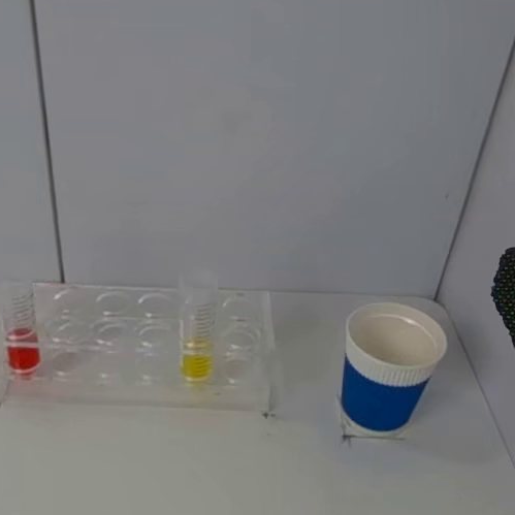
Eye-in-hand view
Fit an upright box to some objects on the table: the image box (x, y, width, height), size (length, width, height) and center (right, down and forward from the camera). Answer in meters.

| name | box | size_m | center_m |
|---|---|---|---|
| blue and white cup | [341, 302, 106, 135] | [0.074, 0.072, 0.089] | [0.103, 0.097, 0.559] |

